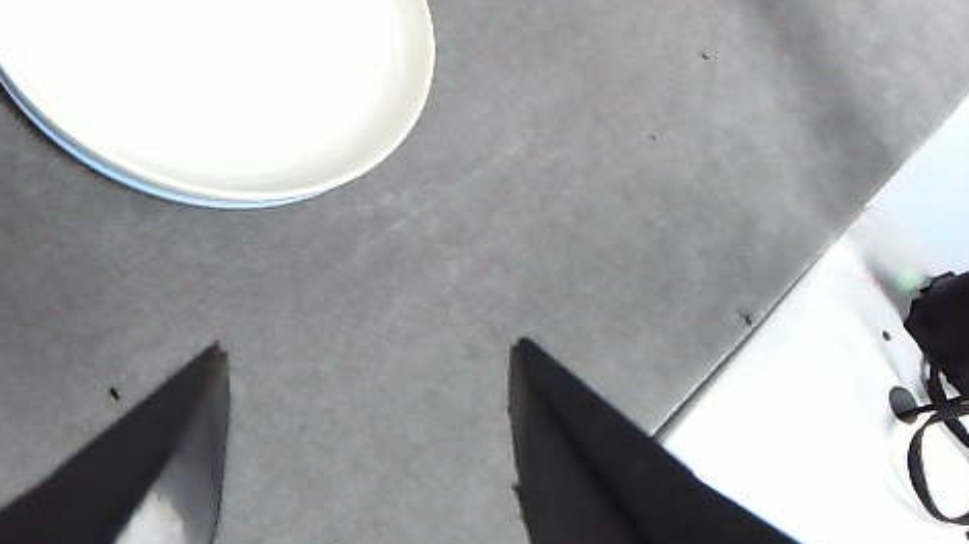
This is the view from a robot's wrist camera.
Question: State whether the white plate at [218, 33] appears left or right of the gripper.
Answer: left

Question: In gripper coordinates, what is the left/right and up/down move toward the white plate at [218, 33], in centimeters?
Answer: 7.0 to the left; 2.8 down

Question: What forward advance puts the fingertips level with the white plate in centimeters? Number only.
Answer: 30.4

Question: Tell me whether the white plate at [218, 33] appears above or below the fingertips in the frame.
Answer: above

